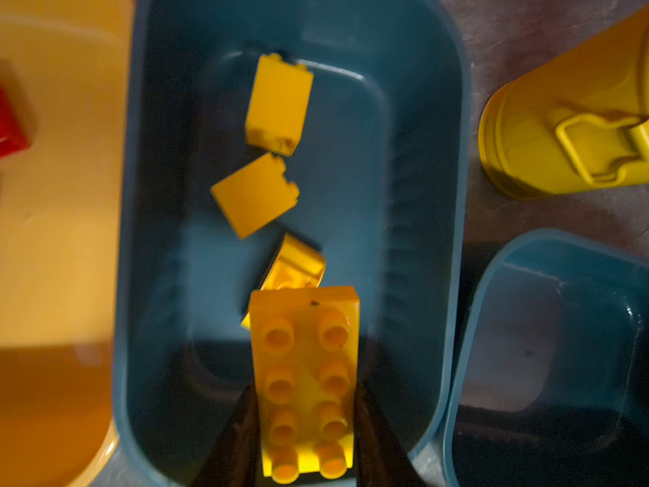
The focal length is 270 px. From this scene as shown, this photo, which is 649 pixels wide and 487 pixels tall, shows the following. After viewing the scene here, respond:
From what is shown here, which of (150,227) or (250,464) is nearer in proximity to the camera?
(250,464)

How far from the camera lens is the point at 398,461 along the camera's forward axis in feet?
0.211

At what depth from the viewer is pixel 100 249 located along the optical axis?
0.537ft

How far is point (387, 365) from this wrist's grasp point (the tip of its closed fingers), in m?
0.116

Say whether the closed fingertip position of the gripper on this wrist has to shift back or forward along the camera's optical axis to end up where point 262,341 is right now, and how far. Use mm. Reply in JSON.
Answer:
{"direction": "back", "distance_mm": 18}

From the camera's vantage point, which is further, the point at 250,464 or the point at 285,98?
the point at 285,98

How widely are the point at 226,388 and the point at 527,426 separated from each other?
25.5 cm

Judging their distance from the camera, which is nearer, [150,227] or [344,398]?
[344,398]

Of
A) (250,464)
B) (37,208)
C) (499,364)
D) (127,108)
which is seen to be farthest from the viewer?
(499,364)

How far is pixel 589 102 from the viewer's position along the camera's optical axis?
157 millimetres

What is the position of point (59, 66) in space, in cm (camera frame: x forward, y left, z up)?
(15.4, 16.1, 10.1)

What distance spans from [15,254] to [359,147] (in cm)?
22.9

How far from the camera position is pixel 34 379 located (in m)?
0.155

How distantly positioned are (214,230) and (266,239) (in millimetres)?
35

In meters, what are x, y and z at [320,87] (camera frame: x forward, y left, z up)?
(0.192, 0.004, 0.102)

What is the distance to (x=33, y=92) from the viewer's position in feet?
0.497

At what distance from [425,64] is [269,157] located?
10.6cm

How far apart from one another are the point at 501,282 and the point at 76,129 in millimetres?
323

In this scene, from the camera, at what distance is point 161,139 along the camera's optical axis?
13.1cm

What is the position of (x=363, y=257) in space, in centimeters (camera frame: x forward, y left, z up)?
(20.6, -2.8, -1.0)

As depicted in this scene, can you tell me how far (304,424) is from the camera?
0.276 feet

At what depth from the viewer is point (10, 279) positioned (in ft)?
0.499

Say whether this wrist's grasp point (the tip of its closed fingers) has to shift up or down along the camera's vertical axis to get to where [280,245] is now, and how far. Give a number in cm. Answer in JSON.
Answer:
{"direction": "up", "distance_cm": 4.9}

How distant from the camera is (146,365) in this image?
12.8cm

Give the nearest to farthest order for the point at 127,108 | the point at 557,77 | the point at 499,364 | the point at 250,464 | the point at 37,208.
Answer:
1. the point at 250,464
2. the point at 127,108
3. the point at 37,208
4. the point at 557,77
5. the point at 499,364

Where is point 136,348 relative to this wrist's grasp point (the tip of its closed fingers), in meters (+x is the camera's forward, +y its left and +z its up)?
(0.025, 0.078, 0.006)
